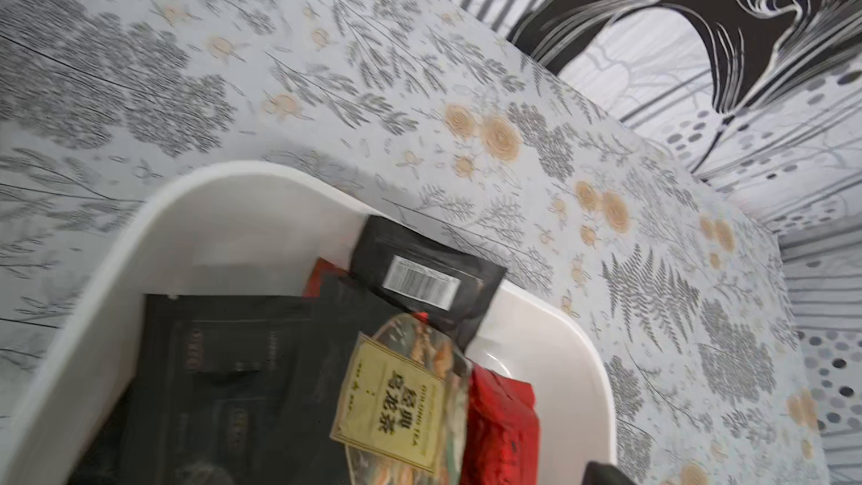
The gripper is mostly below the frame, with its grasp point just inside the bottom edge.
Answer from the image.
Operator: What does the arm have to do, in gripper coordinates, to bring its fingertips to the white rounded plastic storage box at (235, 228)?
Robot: Left: 0.076 metres, then up: 0.021 metres, then forward: 0.105 metres.
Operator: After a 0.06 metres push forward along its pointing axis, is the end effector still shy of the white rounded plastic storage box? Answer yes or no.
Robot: Yes.
